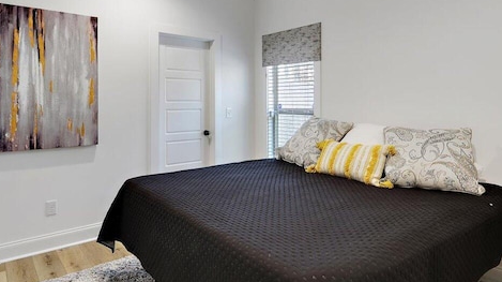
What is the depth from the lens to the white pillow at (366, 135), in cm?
282.4
